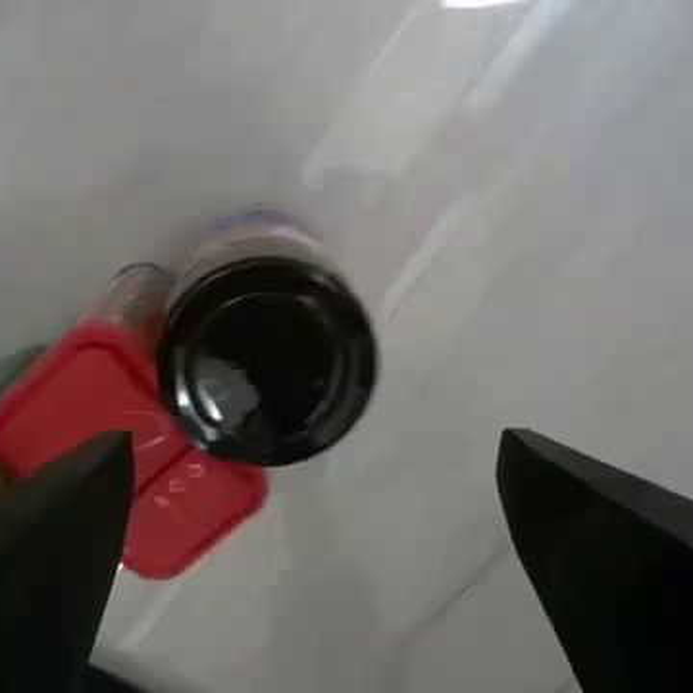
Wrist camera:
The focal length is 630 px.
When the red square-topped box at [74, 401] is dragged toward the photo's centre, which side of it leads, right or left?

right

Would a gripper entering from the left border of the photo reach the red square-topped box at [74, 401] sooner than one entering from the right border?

yes

